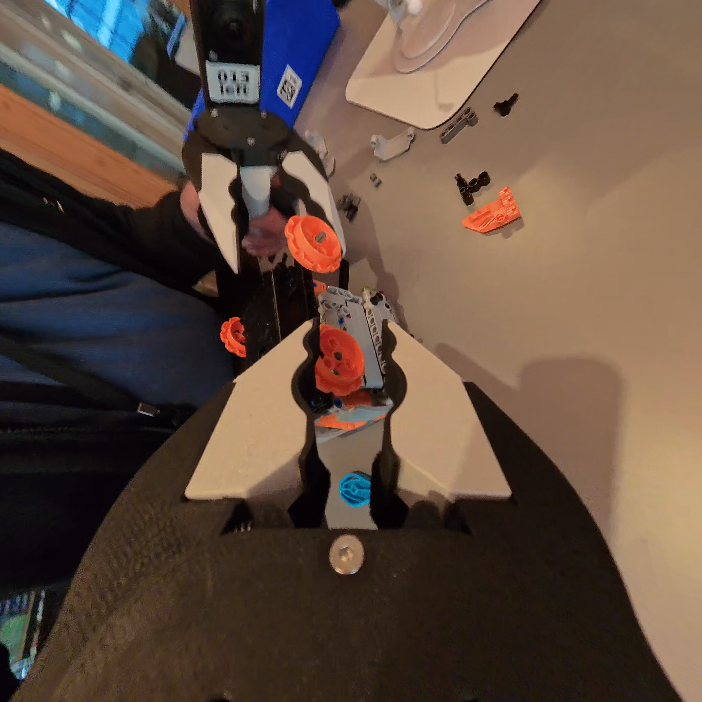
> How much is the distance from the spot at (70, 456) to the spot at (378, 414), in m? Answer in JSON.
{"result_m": 0.274}
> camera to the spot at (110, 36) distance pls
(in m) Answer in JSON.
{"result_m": 3.966}
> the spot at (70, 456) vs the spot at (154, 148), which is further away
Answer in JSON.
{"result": "spot at (154, 148)"}
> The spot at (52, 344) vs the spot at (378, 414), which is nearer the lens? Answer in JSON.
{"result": "spot at (378, 414)"}
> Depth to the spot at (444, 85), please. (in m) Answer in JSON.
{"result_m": 0.289}
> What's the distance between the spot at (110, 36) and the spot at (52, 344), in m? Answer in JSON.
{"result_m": 6.337}
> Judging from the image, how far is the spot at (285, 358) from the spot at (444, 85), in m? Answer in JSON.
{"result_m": 0.341}
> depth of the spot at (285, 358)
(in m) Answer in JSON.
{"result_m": 0.104}
